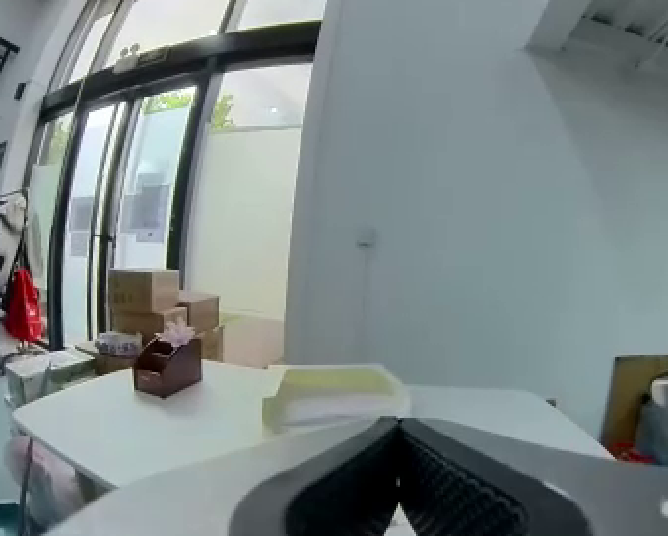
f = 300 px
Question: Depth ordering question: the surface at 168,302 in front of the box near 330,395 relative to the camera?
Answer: No.

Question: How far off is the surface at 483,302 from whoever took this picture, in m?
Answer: It's 1.250m away.

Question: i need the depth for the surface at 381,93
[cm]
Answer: The camera is 141.1cm from the surface at 381,93.

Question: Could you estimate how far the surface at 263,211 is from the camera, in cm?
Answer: Around 189.2cm.

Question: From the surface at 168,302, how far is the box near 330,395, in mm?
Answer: 980mm

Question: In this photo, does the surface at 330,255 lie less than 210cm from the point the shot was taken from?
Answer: Yes.

